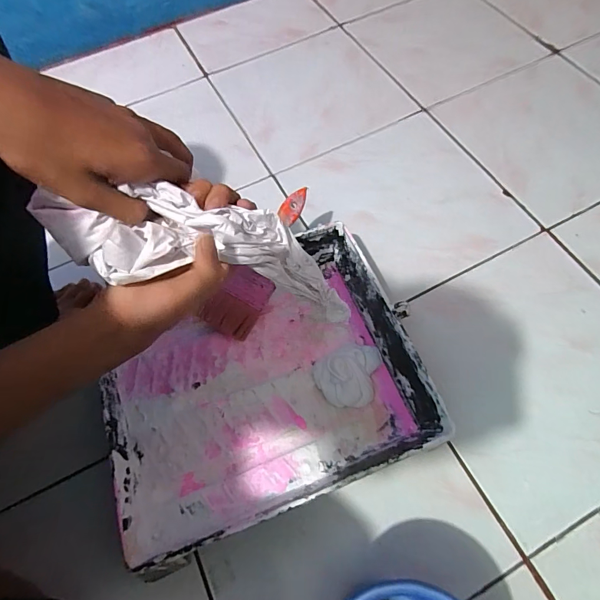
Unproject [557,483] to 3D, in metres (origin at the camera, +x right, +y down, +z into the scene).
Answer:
(0.284, 0.203, 0.425)

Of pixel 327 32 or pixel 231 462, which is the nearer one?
pixel 231 462

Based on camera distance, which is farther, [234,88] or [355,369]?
[234,88]

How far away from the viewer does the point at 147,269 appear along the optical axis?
0.293 meters

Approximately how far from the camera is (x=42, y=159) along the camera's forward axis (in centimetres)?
23.3

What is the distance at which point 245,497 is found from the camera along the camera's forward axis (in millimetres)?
406

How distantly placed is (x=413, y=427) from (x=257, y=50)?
0.779m

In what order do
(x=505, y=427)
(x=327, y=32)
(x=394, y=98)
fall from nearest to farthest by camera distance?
(x=505, y=427)
(x=394, y=98)
(x=327, y=32)

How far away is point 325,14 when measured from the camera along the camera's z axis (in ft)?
2.701

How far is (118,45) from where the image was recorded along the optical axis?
2.600 feet

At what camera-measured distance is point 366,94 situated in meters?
0.718

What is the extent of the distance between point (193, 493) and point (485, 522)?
0.312 metres

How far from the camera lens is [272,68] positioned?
2.540 feet

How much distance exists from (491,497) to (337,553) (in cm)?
17.9

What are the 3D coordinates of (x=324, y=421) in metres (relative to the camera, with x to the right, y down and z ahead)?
(0.029, 0.143, 0.451)

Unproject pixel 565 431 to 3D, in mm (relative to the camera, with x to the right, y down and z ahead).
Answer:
(310, 153, 450)

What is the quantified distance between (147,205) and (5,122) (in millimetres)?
94

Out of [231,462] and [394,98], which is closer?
[231,462]

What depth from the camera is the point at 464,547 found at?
40.1 centimetres

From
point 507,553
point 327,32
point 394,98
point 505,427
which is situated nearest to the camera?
point 507,553

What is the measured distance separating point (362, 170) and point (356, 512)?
1.644 ft

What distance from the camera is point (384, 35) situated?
78.8 centimetres

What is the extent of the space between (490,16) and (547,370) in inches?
30.01
